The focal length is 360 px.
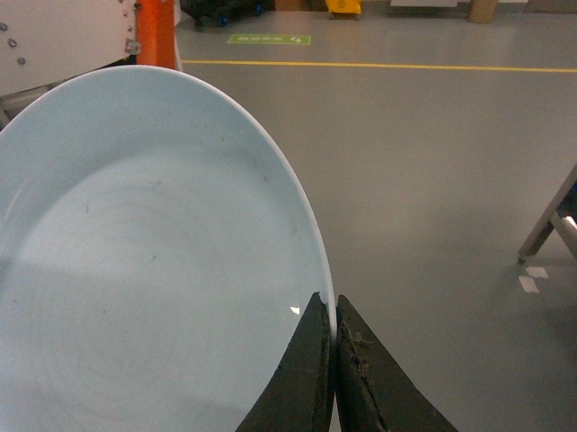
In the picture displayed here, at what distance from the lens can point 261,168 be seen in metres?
0.11

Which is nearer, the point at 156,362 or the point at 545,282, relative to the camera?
the point at 156,362

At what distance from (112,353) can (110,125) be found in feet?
0.28

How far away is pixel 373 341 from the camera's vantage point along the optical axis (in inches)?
3.03

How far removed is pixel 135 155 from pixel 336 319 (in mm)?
104

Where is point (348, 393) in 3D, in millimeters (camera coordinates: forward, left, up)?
(78, -12, -37)

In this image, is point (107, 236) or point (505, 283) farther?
point (505, 283)

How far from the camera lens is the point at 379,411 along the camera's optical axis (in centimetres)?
6.5

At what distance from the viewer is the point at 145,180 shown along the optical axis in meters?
0.14

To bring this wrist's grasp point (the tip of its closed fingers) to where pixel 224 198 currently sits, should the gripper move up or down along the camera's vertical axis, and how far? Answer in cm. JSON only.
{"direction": "up", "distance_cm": 3.2}

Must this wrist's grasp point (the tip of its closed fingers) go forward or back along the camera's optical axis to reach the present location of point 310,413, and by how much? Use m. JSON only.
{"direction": "back", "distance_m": 0.038}

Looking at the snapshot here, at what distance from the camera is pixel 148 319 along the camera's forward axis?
5.11 inches

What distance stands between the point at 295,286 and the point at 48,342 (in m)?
0.11

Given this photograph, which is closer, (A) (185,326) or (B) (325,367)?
(B) (325,367)

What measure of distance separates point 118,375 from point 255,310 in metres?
0.06

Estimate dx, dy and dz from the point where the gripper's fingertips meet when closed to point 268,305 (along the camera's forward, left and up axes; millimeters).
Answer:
(11, 17, -2)

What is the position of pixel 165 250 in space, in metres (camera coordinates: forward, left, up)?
(0.132, 0.047, -0.009)

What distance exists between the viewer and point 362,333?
0.08 metres

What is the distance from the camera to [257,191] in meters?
0.12

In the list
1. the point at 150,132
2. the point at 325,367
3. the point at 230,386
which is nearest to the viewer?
the point at 325,367

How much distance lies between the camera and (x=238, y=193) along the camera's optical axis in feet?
0.40

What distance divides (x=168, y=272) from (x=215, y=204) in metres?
0.03

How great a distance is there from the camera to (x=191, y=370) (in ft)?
0.39

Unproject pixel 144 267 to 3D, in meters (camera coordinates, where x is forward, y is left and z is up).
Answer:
(0.134, 0.055, -0.016)

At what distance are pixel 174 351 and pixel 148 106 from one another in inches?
3.48

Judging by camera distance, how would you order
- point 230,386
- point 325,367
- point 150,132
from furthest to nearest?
point 150,132 → point 230,386 → point 325,367

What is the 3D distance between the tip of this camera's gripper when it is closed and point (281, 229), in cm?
2.8
